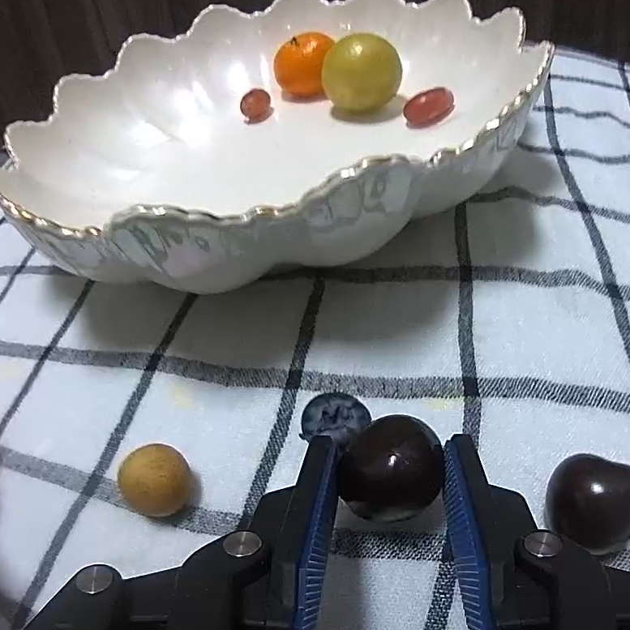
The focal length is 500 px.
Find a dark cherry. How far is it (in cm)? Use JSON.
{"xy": [393, 467], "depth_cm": 10.8}
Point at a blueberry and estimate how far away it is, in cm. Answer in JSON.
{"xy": [340, 416], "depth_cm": 14.4}
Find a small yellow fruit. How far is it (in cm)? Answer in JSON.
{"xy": [155, 482], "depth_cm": 12.6}
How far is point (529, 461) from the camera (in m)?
0.141
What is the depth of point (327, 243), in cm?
15.5
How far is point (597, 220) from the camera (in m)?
0.209
